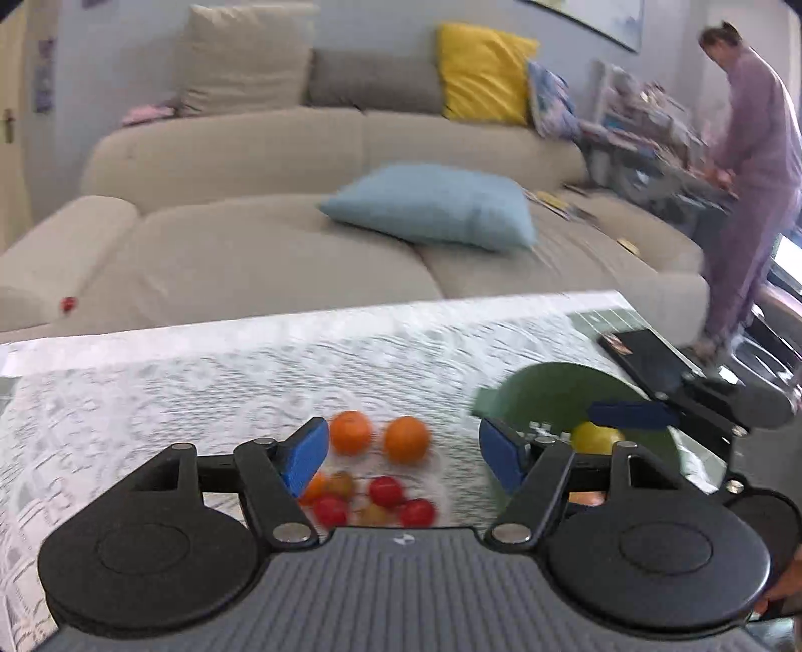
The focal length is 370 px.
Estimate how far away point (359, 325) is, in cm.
52.1
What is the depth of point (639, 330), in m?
0.570
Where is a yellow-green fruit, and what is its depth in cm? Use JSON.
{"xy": [589, 438], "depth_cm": 31.5}
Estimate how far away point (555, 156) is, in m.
1.322
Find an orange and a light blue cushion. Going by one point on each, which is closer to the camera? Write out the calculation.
Orange: at (407, 438), depth ≈ 32.7 cm
Light blue cushion: at (416, 202), depth ≈ 72.8 cm
Compare the depths: 32.7 < 72.8
Closer: orange
